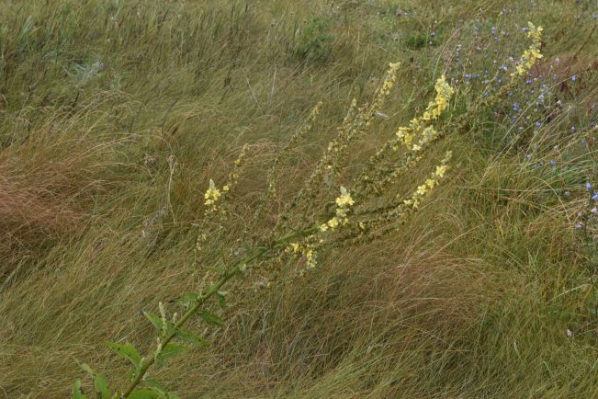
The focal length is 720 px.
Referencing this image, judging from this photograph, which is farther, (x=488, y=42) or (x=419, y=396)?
(x=488, y=42)

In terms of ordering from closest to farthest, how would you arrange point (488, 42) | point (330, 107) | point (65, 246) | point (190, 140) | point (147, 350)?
point (147, 350), point (65, 246), point (190, 140), point (330, 107), point (488, 42)

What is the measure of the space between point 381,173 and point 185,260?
3.26 ft

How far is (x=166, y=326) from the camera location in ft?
4.37

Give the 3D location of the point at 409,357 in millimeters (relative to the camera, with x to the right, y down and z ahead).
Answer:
(316, 454, 2140)

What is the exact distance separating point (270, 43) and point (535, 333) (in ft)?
9.82

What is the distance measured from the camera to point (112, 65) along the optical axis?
13.3 ft

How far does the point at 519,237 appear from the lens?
9.15 ft

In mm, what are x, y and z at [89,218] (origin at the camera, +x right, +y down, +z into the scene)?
(-765, 68, 2591)

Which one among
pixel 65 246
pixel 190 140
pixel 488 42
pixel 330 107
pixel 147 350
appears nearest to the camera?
pixel 147 350

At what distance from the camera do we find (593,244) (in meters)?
2.65

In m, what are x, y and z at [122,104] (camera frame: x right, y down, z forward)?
(-0.87, -0.47, 3.49)

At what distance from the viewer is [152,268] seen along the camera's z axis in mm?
2331

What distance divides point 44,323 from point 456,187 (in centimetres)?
181

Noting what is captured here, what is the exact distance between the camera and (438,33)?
18.1 ft

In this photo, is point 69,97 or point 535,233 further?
point 69,97

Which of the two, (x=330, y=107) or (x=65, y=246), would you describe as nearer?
(x=65, y=246)

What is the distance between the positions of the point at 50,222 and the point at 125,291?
18.6 inches

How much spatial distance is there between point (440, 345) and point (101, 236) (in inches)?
46.3

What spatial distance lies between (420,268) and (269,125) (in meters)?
1.43

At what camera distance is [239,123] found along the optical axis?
358 centimetres

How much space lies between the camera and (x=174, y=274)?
7.42ft

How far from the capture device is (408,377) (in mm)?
2095
